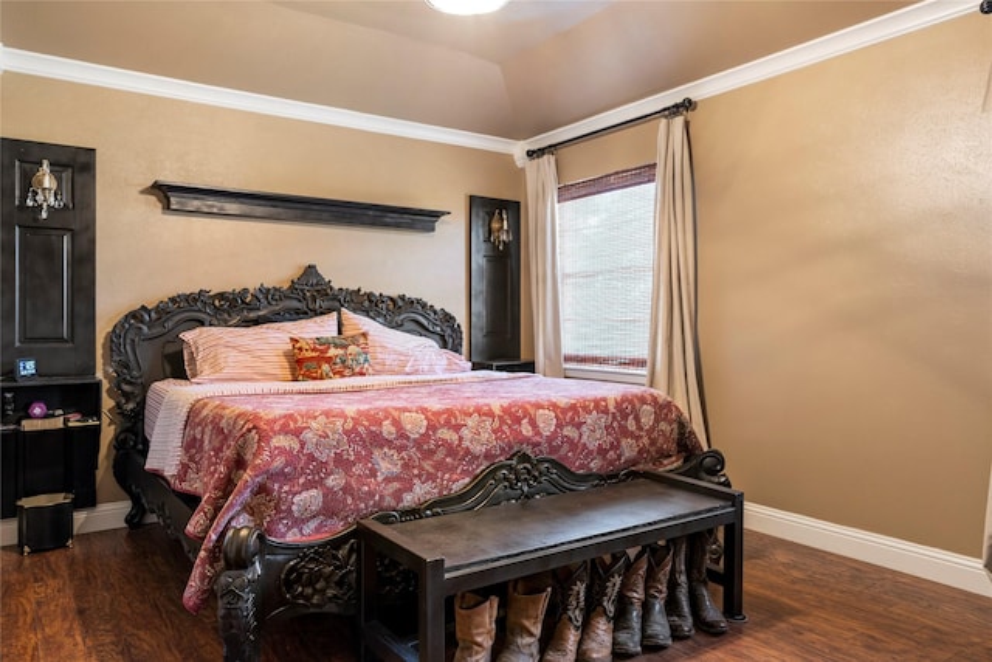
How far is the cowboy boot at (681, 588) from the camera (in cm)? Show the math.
Edges: (674, 540), (683, 639)
Real span ≈ 36.8 cm
Span in pixels = sqrt((683 - 674)^2 + (639 - 540)^2) = 99 px
Focal length ≈ 650 px
Depth = focal length * real span / span in pixels = 650 * 36.8 / 99 = 241.6 cm
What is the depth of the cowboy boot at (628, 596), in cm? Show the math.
Edges: (633, 553), (627, 658)
Real span ≈ 37.2 cm
Span in pixels = sqrt((633 - 627)^2 + (658 - 553)^2) = 105 px
Depth = focal length * real span / span in pixels = 650 * 37.2 / 105 = 230.3 cm
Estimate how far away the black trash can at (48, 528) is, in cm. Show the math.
Edges: (45, 494), (45, 551)
Real span ≈ 28.5 cm
Span in pixels = 551 - 494 = 57 px
Depth = focal length * real span / span in pixels = 650 * 28.5 / 57 = 325.0 cm
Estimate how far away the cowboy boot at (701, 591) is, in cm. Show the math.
Edges: (697, 533), (712, 634)
Real span ≈ 39.0 cm
Span in pixels = sqrt((712 - 697)^2 + (634 - 533)^2) = 102 px
Depth = focal length * real span / span in pixels = 650 * 39.0 / 102 = 248.5 cm
